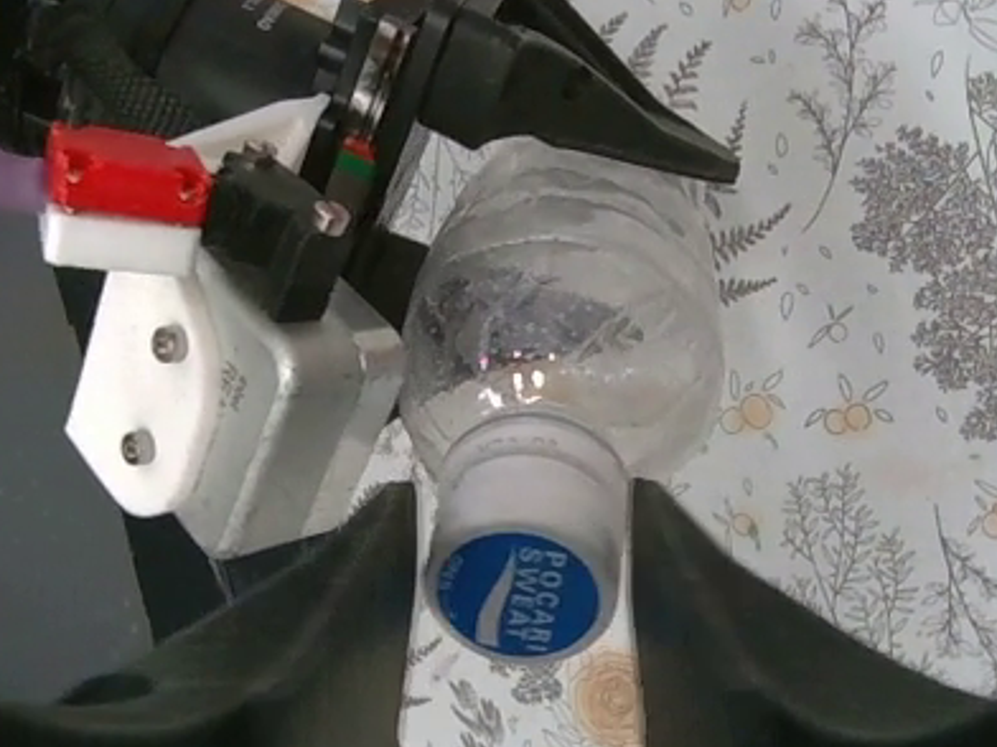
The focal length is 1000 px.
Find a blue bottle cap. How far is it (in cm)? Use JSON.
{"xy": [517, 593], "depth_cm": 14.6}
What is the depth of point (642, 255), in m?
0.20
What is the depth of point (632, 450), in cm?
17.5
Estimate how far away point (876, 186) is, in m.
0.36
